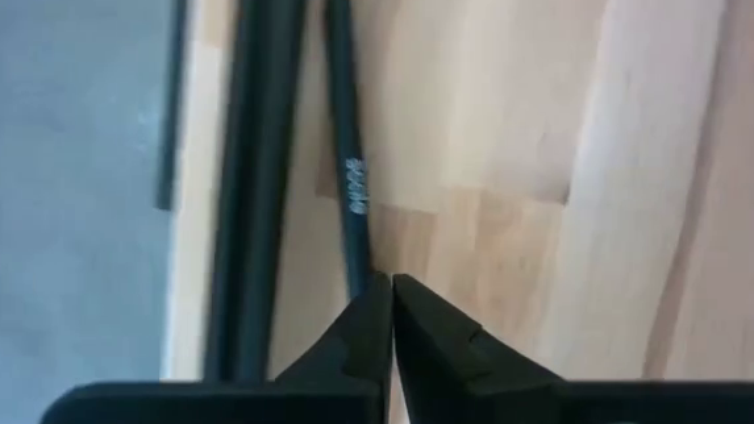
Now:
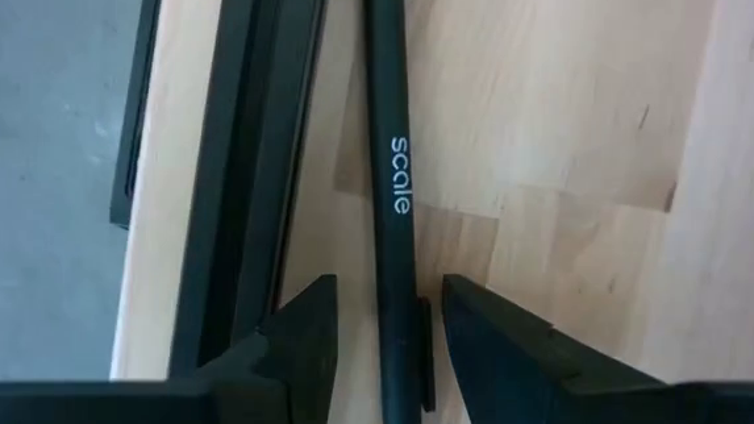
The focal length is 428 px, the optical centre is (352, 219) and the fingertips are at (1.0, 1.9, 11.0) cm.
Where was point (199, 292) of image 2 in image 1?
[222, 275]
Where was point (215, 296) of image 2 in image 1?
[232, 277]
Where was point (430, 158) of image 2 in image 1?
[383, 163]
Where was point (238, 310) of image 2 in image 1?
[248, 286]
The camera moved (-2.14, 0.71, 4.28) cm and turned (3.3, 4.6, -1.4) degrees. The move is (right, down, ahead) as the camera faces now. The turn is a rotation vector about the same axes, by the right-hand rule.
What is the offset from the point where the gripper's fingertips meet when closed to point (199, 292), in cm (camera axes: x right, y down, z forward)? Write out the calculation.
In image 1: (222, 275)
Lens distortion: small
Without the rotation = (222, 275) rotated by (-3.3, -4.6, 1.4) degrees = (180, 299)
Shift in x = 180 − 199 = -19 px
Pixels from centre = 180 − 352 = -172 px
Depth = (focal length × move right − pixels from centre × move ahead) / shift = (428 × (-2.14) − (-172) × 4.28) / (-19) = (-915.92 − (-736.16)) / (-19) = -179.76 / (-19) = 9.5 cm
Right of the camera = (x − centre x) × depth / focal length = (199 − 352) × 9.5 / 428 = -3.4 cm
Down from the camera = (y − centre y) × depth / focal length = (292 − 219) × 9.5 / 428 = 1.6 cm
From the fingertips = (right, down, depth) − fingertips = (-3.4, 1.6, 9.5) − (1.0, 1.9, 11.0) = (-4.4, -0.3, -1.5) cm
Between the fingers? maybe
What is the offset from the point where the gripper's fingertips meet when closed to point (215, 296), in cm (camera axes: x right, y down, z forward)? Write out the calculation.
In image 1: (232, 277)
Lens distortion: small
Without the rotation = (232, 277) rotated by (-3.3, -4.6, 1.4) degrees = (191, 301)
Shift in x = 191 − 215 = -24 px
Pixels from centre = 191 − 352 = -161 px
Depth = (focal length × move right − pixels from centre × move ahead) / shift = (428 × (-2.14) − (-161) × 4.28) / (-24) = (-915.92 − (-689.08)) / (-24) = -226.84 / (-24) = 9.5 cm
Right of the camera = (x − centre x) × depth / focal length = (215 − 352) × 9.5 / 428 = -3.0 cm
Down from the camera = (y − centre y) × depth / focal length = (296 − 219) × 9.5 / 428 = 1.7 cm
From the fingertips = (right, down, depth) − fingertips = (-3.0, 1.7, 9.5) − (1.0, 1.9, 11.0) = (-4.0, -0.2, -1.5) cm
Between the fingers? maybe
